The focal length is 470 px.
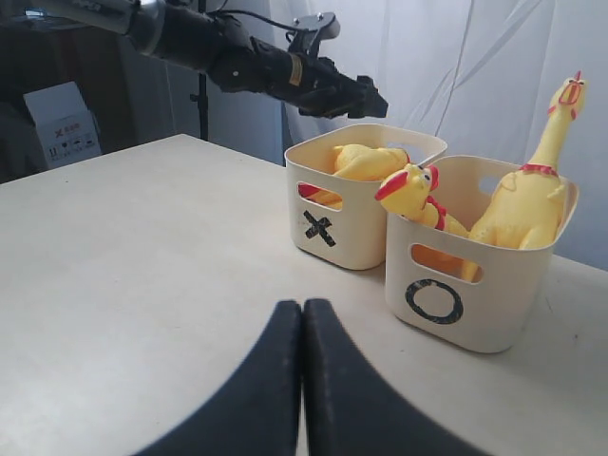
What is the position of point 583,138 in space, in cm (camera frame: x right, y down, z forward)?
(45.6, -11.3, 76.5)

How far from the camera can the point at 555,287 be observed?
64.5cm

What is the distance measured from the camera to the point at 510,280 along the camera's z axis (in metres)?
0.471

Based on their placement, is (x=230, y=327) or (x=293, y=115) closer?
(x=230, y=327)

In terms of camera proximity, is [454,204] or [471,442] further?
[454,204]

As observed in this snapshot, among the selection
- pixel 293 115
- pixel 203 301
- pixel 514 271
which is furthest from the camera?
pixel 293 115

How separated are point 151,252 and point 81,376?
24.1 centimetres

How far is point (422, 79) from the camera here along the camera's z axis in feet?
3.017

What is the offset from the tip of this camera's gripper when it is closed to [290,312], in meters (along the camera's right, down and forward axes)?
(-0.004, -0.010, -0.013)

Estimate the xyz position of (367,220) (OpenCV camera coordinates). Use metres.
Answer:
(0.085, 0.017, 0.615)

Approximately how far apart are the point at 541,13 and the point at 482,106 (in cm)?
17.3

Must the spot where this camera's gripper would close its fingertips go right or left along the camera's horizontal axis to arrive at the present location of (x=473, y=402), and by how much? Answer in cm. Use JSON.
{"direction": "right", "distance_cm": 16.8}

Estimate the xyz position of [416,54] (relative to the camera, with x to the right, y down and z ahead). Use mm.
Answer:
(221, -296, 910)

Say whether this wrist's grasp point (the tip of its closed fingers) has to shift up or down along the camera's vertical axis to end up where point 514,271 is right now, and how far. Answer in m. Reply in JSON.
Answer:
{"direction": "down", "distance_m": 0.029}

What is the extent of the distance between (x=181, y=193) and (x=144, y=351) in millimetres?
419

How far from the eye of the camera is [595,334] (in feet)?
1.842

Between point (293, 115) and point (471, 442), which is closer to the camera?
point (471, 442)

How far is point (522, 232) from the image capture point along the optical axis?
532mm

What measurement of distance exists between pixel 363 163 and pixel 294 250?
168 millimetres

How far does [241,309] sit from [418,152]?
0.406m

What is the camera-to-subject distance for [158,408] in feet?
1.502

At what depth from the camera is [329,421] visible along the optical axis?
67 mm

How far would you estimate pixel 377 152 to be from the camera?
73.2cm

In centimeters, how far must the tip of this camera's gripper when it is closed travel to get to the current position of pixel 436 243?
39.7

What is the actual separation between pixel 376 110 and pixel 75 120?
4.769 ft

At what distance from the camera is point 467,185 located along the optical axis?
27.42 inches

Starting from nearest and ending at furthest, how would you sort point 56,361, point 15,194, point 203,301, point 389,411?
point 389,411 → point 56,361 → point 203,301 → point 15,194
